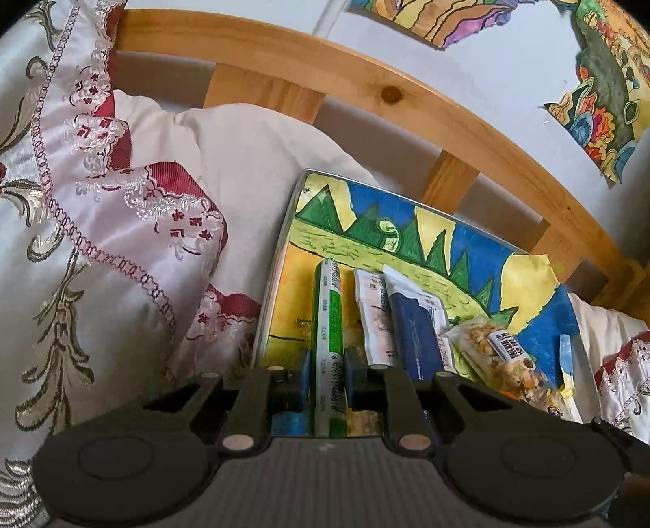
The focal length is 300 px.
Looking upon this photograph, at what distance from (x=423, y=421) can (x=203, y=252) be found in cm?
14.6

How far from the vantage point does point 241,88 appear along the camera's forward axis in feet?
0.809

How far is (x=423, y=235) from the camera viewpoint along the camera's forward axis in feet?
1.002

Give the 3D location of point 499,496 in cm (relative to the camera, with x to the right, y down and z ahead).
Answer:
(3.2, 3.9, 3.7)

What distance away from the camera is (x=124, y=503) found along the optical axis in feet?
0.113

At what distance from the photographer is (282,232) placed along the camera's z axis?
21.8cm

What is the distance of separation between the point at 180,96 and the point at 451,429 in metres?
0.359

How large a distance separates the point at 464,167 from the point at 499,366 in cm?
21.5

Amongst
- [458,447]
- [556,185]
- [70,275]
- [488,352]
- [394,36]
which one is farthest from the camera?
[556,185]

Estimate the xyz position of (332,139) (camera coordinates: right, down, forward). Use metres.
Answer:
(0.006, -0.150, 0.292)

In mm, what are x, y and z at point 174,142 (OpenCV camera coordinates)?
(-113, -103, 185)

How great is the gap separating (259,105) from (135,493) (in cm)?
31.1

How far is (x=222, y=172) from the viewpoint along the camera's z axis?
0.211 meters

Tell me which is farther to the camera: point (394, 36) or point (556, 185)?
point (556, 185)

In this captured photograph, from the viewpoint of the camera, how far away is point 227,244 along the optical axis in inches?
8.17

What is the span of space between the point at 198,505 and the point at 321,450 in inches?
1.14

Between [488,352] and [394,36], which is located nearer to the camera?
[488,352]

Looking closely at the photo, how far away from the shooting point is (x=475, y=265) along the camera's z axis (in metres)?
0.318

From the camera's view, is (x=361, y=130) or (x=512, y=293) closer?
(x=361, y=130)

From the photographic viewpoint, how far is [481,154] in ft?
0.918

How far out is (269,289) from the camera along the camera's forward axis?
191 mm

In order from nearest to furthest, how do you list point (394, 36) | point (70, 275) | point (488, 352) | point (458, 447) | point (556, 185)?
point (458, 447)
point (70, 275)
point (488, 352)
point (394, 36)
point (556, 185)

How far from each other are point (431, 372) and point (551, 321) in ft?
0.833
